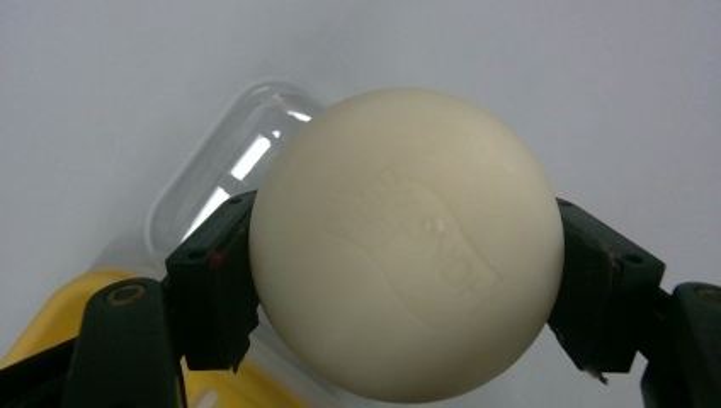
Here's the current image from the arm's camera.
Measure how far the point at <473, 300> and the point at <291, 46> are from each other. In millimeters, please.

approx. 150 millimeters

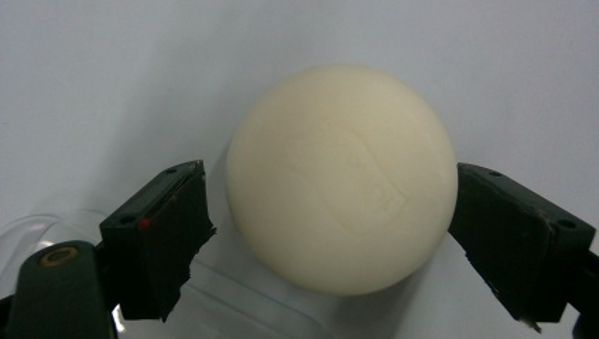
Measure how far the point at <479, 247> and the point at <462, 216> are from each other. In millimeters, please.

approx. 10 millimeters

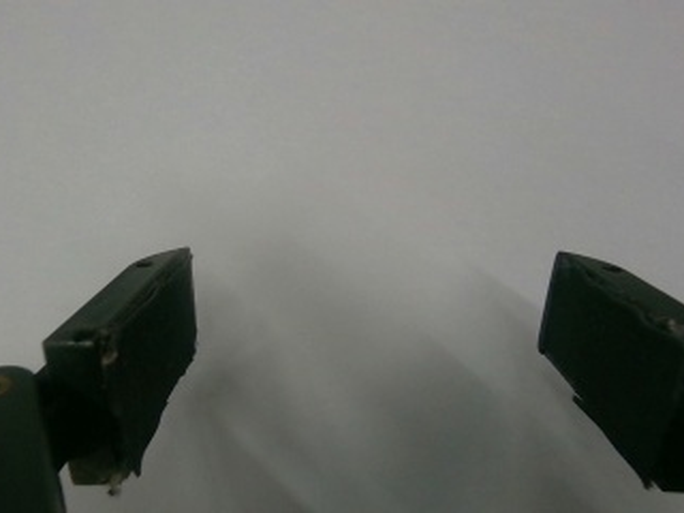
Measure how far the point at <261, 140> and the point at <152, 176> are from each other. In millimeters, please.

approx. 41 millimeters

